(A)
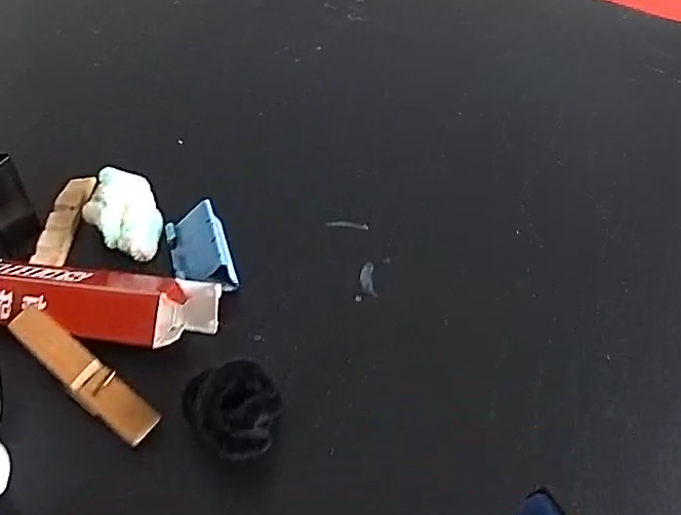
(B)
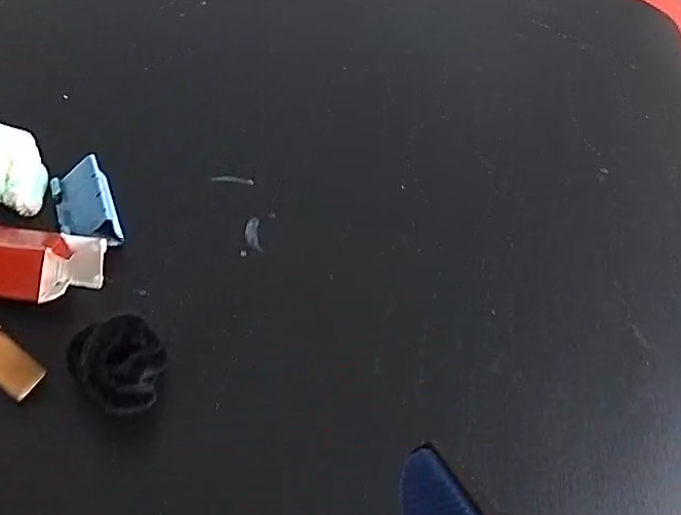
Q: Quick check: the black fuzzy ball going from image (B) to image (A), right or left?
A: right
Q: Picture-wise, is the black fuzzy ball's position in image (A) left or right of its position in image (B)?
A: right
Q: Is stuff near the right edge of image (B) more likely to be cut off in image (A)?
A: yes
